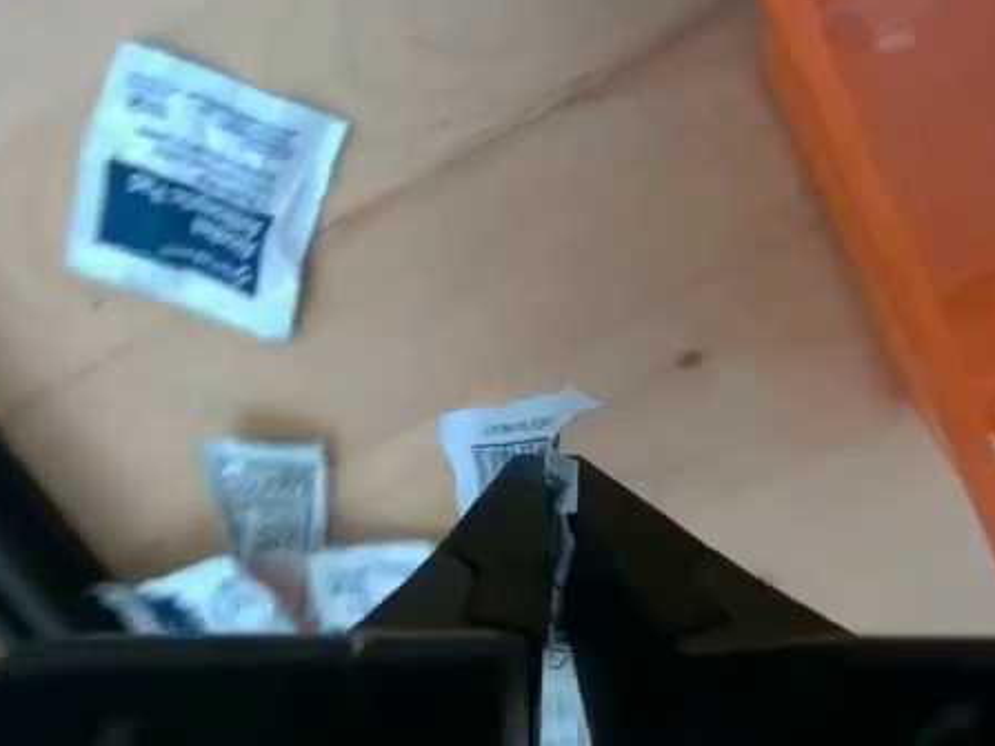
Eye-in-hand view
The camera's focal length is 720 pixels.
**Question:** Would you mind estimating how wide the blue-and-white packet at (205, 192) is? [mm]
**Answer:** Best guess: 49 millimetres.

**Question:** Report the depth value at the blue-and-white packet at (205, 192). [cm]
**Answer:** Maybe 14.1 centimetres.

